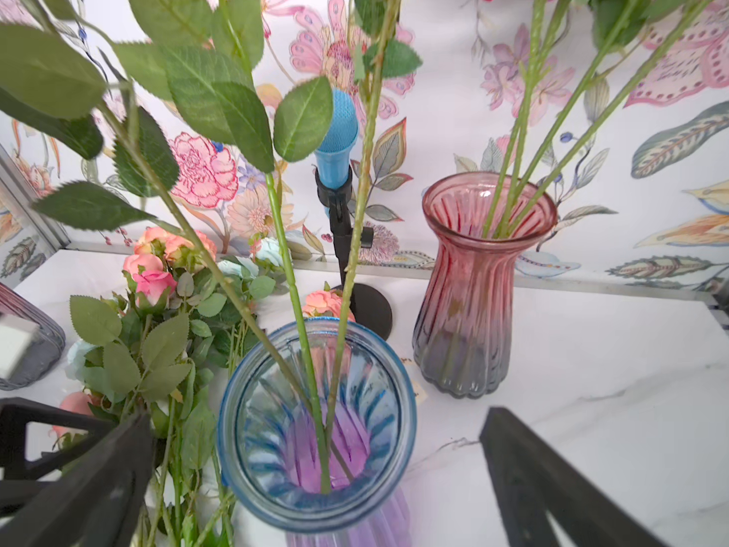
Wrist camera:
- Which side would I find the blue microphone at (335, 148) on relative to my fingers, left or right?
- It's right for the blue microphone at (335, 148).
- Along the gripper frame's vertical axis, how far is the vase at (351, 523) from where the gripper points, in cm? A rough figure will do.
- Move 6 cm down.
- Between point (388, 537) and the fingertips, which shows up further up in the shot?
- In the shot, the fingertips appear further up.
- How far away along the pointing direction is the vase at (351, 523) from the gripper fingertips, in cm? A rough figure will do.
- 1 cm along the approach axis.
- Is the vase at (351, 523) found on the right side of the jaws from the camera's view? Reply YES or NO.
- YES.
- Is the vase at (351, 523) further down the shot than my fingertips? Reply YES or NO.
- YES.
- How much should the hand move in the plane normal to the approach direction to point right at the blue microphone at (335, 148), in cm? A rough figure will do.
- Go 1 cm right and 3 cm up.
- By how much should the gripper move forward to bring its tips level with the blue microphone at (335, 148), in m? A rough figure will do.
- Still 0.23 m.
